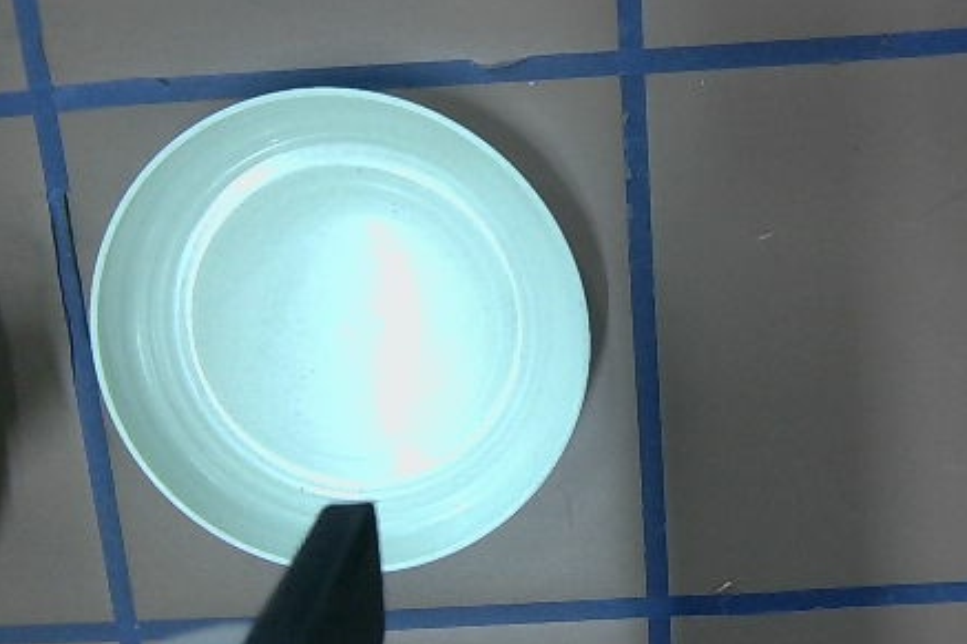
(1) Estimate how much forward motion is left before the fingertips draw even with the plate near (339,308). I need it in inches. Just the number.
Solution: 10.4
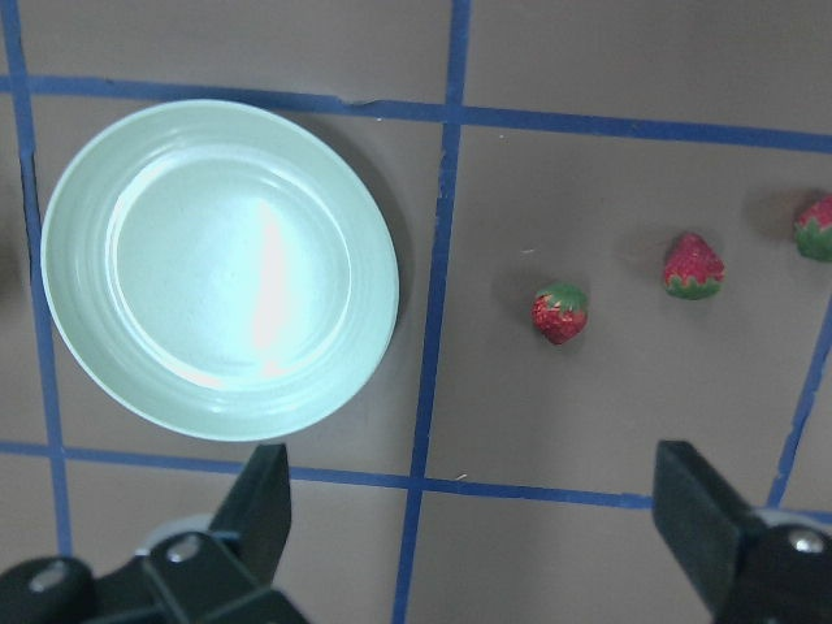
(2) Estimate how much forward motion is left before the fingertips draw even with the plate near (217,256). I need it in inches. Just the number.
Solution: 7.9
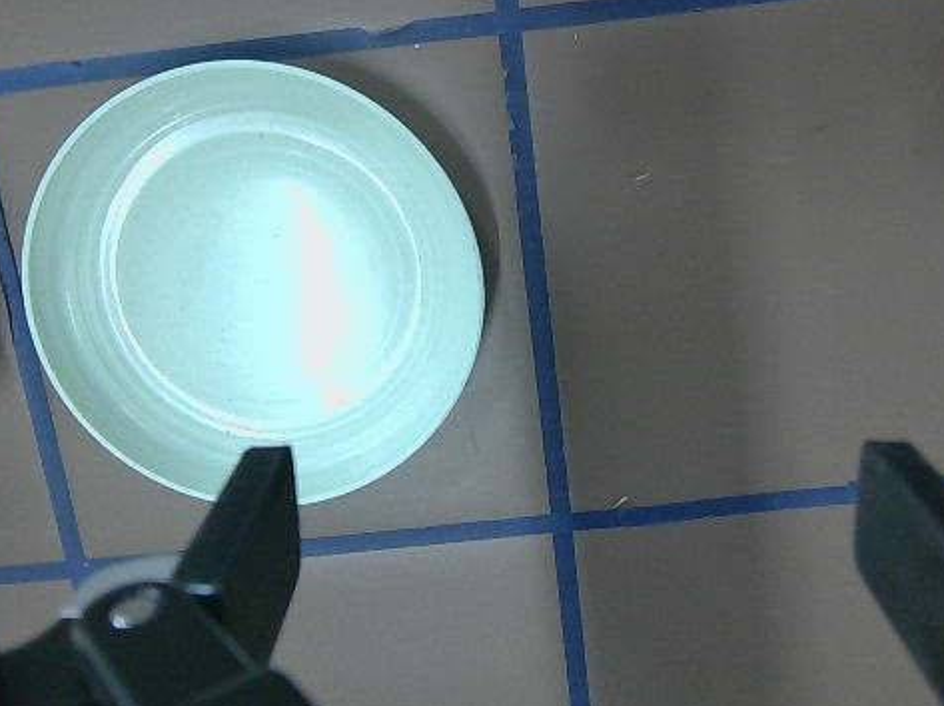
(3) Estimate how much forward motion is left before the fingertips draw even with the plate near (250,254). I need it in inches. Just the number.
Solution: 10.1
